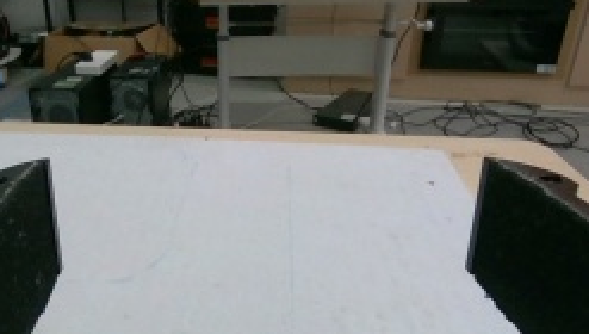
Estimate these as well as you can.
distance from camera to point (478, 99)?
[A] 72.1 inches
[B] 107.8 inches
B
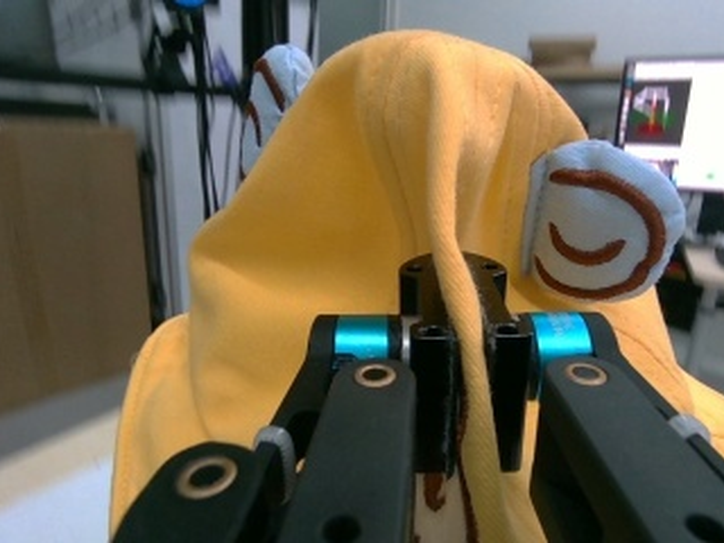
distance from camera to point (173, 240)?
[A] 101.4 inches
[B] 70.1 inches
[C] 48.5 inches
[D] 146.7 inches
B
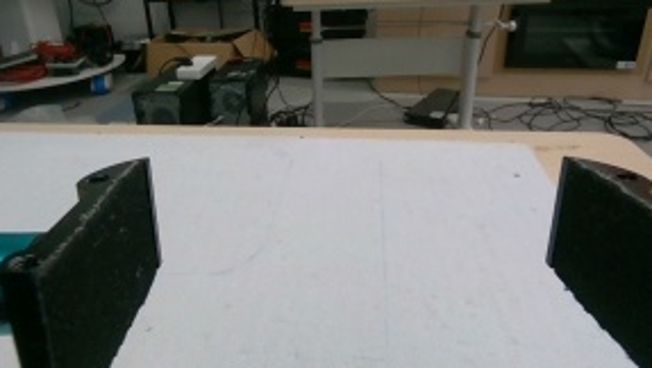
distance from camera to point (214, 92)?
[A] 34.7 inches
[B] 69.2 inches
B
